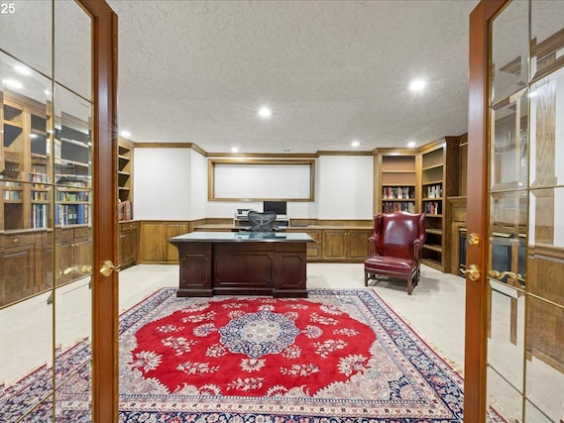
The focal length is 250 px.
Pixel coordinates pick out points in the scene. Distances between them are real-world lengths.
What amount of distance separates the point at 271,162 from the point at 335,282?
3.29m

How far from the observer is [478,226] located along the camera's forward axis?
1071 mm

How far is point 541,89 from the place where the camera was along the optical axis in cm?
90

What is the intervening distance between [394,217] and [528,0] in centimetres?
348

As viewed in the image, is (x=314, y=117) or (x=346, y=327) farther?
(x=314, y=117)

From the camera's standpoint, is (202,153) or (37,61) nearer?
(37,61)

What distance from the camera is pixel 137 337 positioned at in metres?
2.33

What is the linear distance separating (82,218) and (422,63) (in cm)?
278

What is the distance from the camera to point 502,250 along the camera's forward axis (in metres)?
1.03

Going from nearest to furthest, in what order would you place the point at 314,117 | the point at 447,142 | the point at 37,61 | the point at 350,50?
1. the point at 37,61
2. the point at 350,50
3. the point at 314,117
4. the point at 447,142

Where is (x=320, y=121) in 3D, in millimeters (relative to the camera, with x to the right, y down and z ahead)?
(593, -1379, 3817)

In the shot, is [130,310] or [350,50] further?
[130,310]

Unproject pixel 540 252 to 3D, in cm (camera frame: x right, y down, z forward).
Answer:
(96, 15, 91)

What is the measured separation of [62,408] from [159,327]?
1.67 meters

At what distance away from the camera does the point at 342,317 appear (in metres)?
2.75

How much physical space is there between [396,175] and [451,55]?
3.93 m

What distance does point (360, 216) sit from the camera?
5765mm

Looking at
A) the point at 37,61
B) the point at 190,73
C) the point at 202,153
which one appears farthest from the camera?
the point at 202,153

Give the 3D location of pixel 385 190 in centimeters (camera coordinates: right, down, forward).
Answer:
(239, -48, 575)

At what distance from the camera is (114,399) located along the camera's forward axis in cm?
120

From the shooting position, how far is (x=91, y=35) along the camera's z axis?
1068 mm

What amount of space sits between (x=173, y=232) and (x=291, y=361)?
4137 millimetres

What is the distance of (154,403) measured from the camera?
1.56 m
